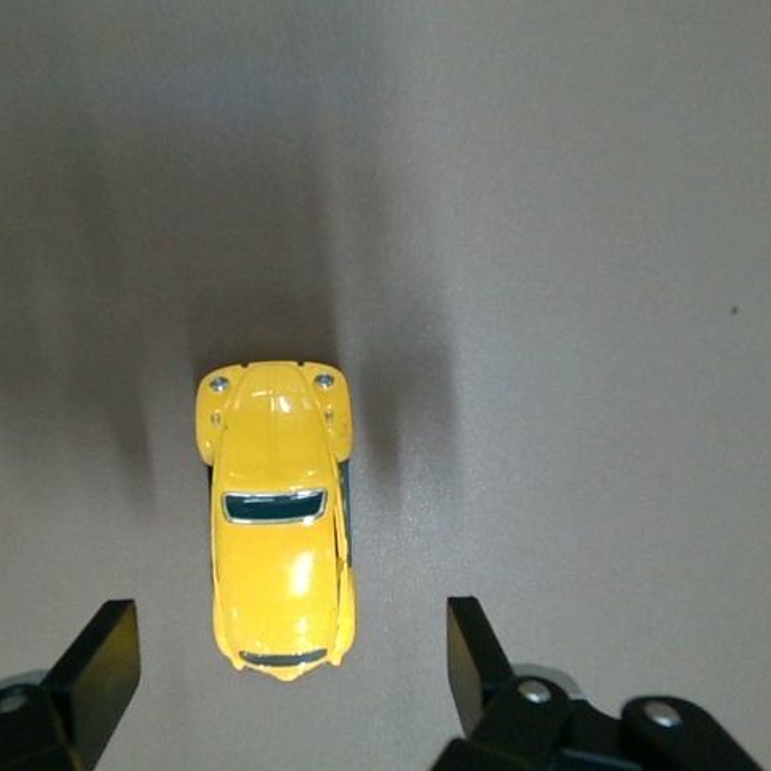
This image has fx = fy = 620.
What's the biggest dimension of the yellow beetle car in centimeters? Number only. 9.9
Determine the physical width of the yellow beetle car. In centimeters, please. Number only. 4.1
